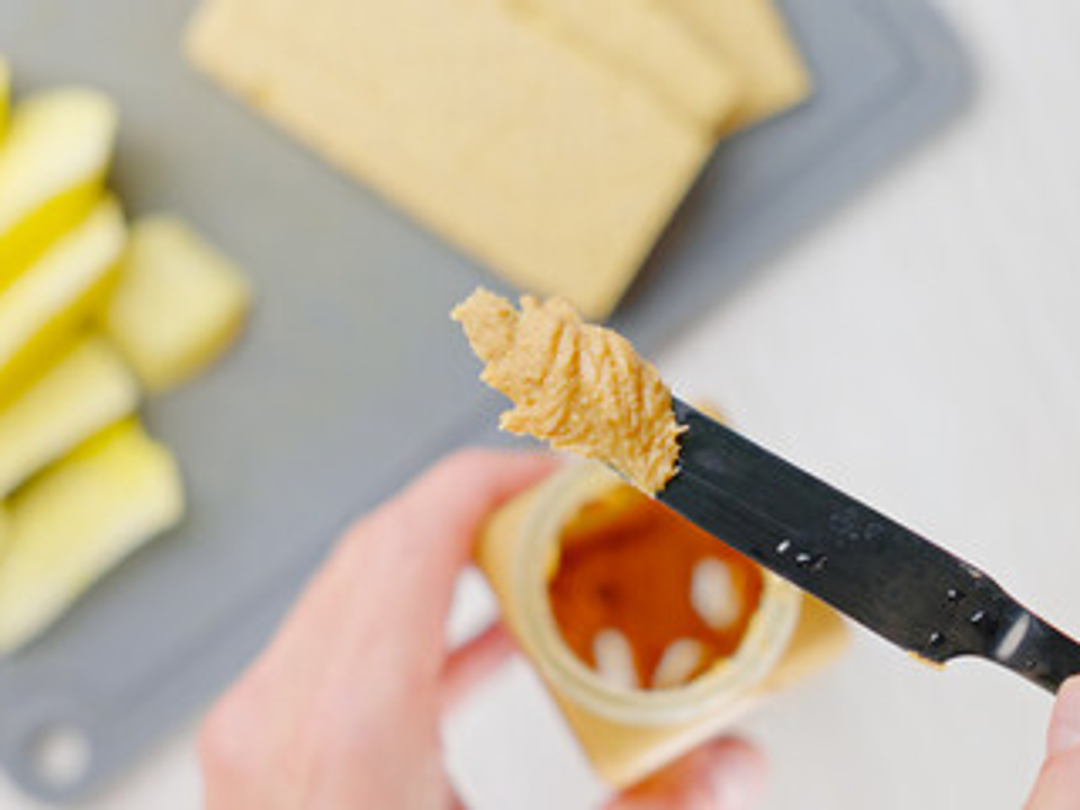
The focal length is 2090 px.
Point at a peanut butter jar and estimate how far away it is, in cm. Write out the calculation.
Position in the image: (642, 619)
Endpoints: (487, 524), (767, 693)
Apparent size = √((767 − 487)² + (693 − 524)²) = 327 px
True size ≈ 7.3 cm
Distance = focal length × true size / apparent size = 2090 × 7.3 / 327 = 46.7 cm
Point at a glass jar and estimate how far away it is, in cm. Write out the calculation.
Position in the image: (615, 703)
Endpoints: (480, 551), (750, 700)
Apparent size = √((750 − 480)² + (700 − 551)²) = 308 px
True size ≈ 6.7 cm
Distance = focal length × true size / apparent size = 2090 × 6.7 / 308 = 45.5 cm
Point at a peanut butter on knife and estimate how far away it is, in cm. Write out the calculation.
Position in the image: (575, 386)
Endpoints: (464, 302), (673, 464)
Apparent size = √((673 − 464)² + (464 − 302)²) = 264 px
True size ≈ 4.6 cm
Distance = focal length × true size / apparent size = 2090 × 4.6 / 264 = 36.4 cm
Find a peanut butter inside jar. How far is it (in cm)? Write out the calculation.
Position in the image: (649, 592)
Endpoints: (561, 541), (737, 646)
Apparent size = √((737 − 561)² + (646 − 541)²) = 205 px
True size ≈ 4.6 cm
Distance = focal length × true size / apparent size = 2090 × 4.6 / 205 = 46.9 cm
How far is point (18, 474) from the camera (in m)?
0.56
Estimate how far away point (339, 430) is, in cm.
58.7
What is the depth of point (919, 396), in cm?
58.3
